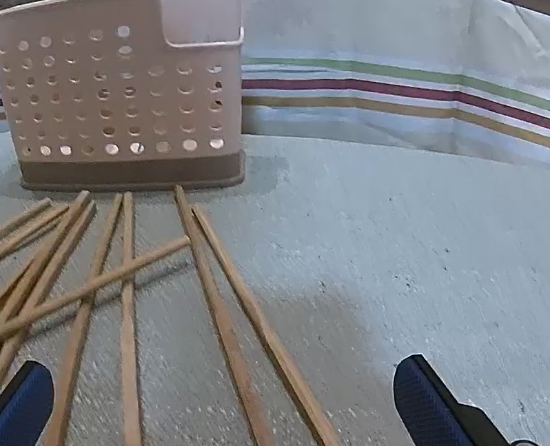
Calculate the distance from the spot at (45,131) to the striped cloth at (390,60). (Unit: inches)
About 13.6 inches
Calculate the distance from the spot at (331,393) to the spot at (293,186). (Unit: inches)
About 6.7 inches
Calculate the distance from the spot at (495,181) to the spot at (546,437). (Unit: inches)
About 9.7 inches
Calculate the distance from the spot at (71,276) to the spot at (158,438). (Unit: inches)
About 4.5 inches
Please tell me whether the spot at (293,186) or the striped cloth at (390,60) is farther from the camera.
The striped cloth at (390,60)
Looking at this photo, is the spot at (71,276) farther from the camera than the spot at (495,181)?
No
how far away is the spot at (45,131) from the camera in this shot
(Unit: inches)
About 10.9 inches
